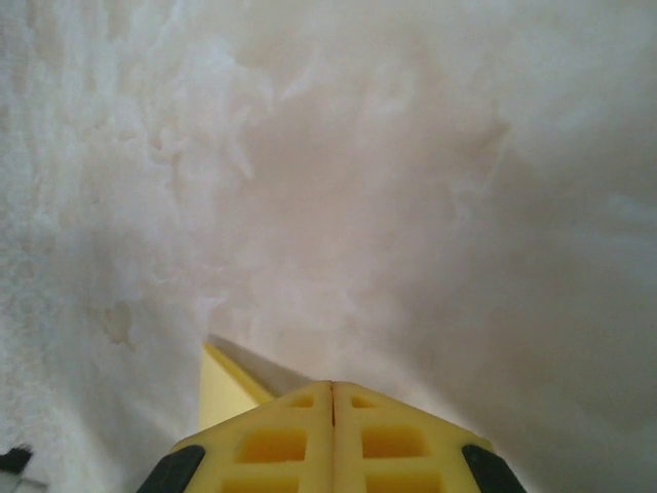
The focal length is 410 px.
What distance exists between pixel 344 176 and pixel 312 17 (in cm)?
4.9

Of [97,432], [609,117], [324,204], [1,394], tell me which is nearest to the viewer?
[609,117]

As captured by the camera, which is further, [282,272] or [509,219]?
[282,272]

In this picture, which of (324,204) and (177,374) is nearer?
(324,204)

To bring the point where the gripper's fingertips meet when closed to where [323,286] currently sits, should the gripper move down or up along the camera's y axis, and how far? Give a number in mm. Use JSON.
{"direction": "up", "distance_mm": 25}

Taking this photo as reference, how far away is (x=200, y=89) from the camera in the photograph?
0.525 feet

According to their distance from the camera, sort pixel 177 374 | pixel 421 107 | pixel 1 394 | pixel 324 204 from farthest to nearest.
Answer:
pixel 1 394 > pixel 177 374 > pixel 324 204 > pixel 421 107

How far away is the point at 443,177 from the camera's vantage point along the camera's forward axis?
93 millimetres

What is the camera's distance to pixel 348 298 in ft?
0.376

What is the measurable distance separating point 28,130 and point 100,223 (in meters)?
0.183

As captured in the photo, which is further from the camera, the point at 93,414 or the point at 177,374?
the point at 93,414

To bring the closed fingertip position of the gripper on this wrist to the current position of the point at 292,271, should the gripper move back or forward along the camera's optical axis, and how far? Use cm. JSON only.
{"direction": "forward", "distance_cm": 3.6}

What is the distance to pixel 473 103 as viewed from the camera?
88 millimetres

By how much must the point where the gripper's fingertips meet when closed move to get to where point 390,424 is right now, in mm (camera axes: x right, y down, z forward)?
(10, -5, -22)

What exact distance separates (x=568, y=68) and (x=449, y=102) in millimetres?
24

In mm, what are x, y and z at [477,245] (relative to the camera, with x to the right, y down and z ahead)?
(33, -1, 89)

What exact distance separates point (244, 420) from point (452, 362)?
0.050 m

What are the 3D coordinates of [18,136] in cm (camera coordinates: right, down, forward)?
(-28.8, -10.7, 37.1)

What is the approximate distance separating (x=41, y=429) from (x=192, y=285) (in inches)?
12.69

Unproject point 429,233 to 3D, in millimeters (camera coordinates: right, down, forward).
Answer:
(24, -4, 97)

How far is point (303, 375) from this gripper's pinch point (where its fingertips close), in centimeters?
3.7

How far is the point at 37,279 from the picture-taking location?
0.352m

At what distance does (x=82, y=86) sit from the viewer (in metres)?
0.250

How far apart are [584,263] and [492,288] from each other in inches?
0.72

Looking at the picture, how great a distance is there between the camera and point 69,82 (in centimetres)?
26.7

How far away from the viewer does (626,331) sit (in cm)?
7.2

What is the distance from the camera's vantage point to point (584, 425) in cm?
7.7
